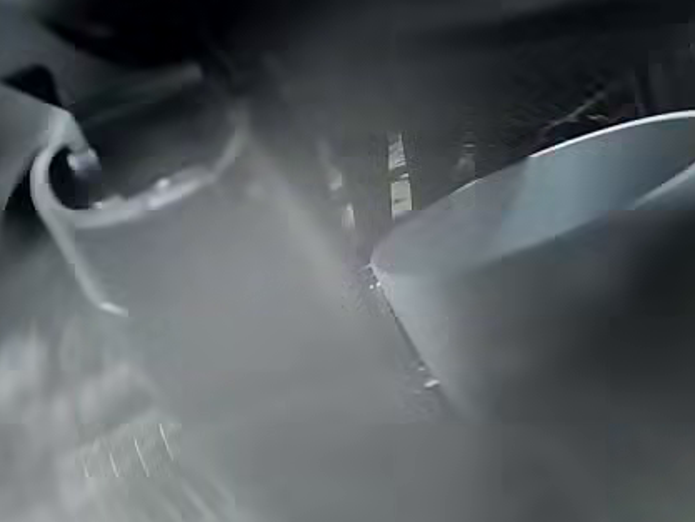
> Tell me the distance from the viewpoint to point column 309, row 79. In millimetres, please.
around 61 millimetres
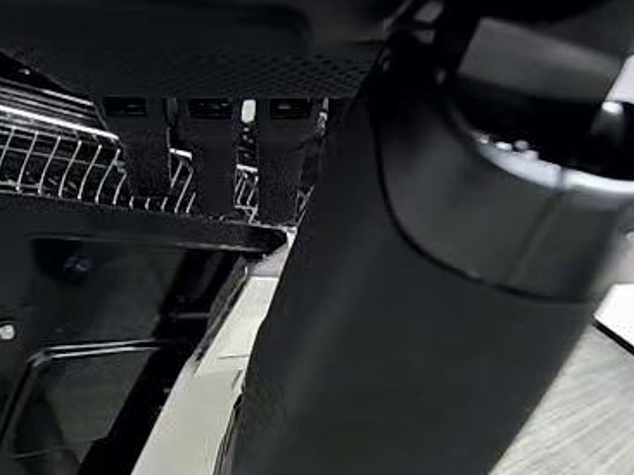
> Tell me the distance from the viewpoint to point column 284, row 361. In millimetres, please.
around 77 millimetres
